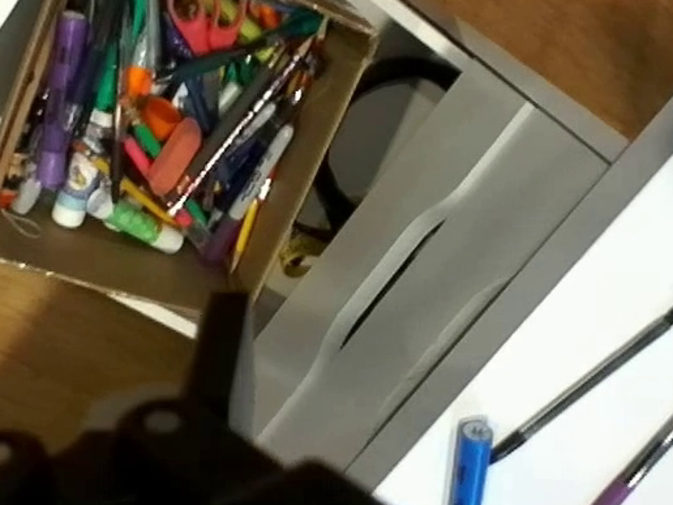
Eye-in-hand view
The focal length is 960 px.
Of pixel (178, 145) and pixel (86, 446), the one sitting further away is pixel (178, 145).
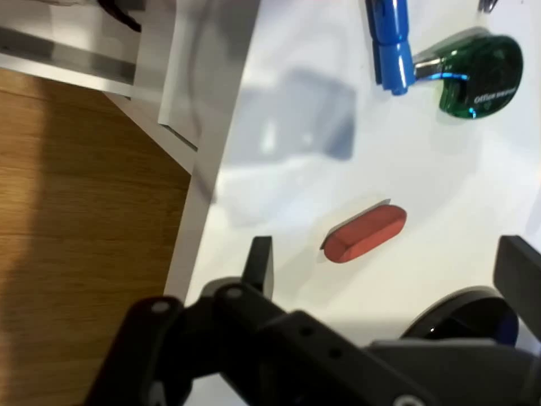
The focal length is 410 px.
Of the orange eraser near (364, 234) and pixel (491, 278), the one sitting further away is pixel (491, 278).
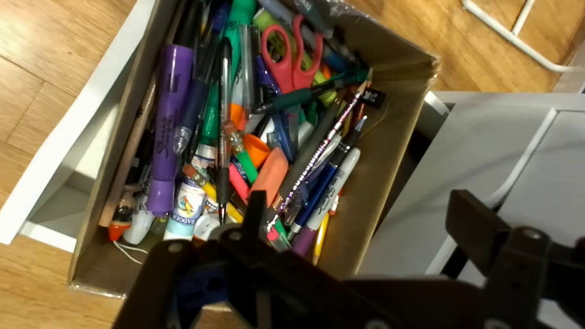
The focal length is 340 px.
Of pixel (44, 110) and pixel (242, 195), the one sitting further away is pixel (44, 110).
